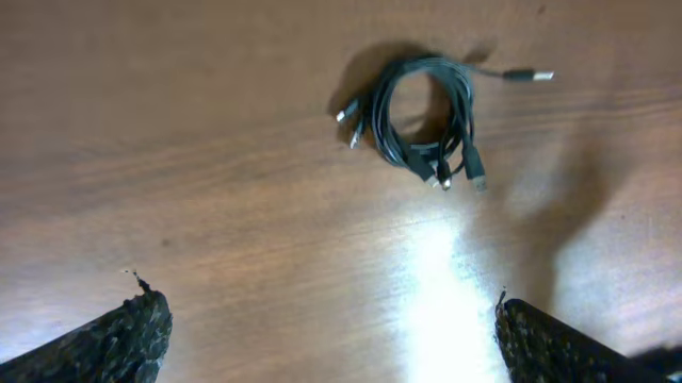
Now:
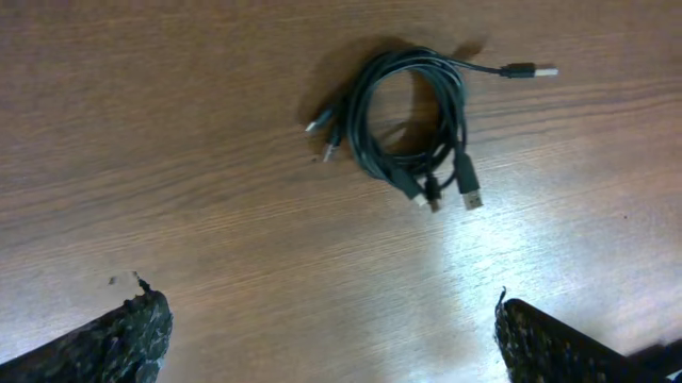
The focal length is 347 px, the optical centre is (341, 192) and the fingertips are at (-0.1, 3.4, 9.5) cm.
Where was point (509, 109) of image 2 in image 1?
[512, 110]
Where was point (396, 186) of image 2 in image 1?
[412, 170]
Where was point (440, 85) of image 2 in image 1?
[451, 86]
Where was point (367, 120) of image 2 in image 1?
[388, 112]
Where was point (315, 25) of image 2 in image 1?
[346, 31]
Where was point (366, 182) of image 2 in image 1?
[386, 169]
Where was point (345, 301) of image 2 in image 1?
[363, 278]
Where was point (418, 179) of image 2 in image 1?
[432, 164]
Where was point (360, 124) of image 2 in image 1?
[382, 115]
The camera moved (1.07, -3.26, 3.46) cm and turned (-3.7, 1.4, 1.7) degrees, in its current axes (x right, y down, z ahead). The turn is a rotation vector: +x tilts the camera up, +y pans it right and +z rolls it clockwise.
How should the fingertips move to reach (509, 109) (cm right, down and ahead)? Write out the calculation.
Same point in image 1: (512, 110)
Lens distortion: small
With the camera's turn undone = (512, 110) rotated by (3.7, -1.4, -1.7) degrees = (502, 82)
Disparity in y = 82 - 109 = -27 px
Pixels from centre = 82 - 192 = -110 px
Depth = (focal length * move down - pixels from centre * move ahead) / disparity = (347 * (-3.26) - (-110) * 3.46) / (-27) = (-1131.22 - (-380.6)) / (-27) = -750.62 / (-27) = 27.8 cm
Right of the camera = (x - centre x) * depth / focal length = (509 - 341) * 27.8 / 347 = 13.5 cm
Down from the camera = (y - centre y) * depth / focal length = (109 - 192) * 27.8 / 347 = -6.6 cm
From the fingertips = (right, down, depth) - fingertips = (13.5, -6.6, 27.8) - (-0.1, 3.4, 9.5) = (13.6, -10.0, 18.3) cm
Between the fingers? no
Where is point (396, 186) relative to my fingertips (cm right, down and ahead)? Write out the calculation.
Same point in image 1: (412, 170)
Lens distortion: small
With the camera's turn undone = (412, 170) rotated by (3.7, -1.4, -1.7) degrees = (403, 146)
Disparity in y = 146 - 186 = -40 px
Pixels from centre = 146 - 192 = -46 px
Depth = (focal length * move down - pixels from centre * move ahead) / disparity = (347 * (-3.26) - (-46) * 3.46) / (-40) = (-1131.22 - (-159.16)) / (-40) = -972.06 / (-40) = 24.3 cm
Right of the camera = (x - centre x) * depth / focal length = (396 - 341) * 24.3 / 347 = 3.9 cm
Down from the camera = (y - centre y) * depth / focal length = (186 - 192) * 24.3 / 347 = -0.4 cm
From the fingertips = (right, down, depth) - fingertips = (3.9, -0.4, 24.3) - (-0.1, 3.4, 9.5) = (4.0, -3.8, 14.8) cm
Between the fingers? no
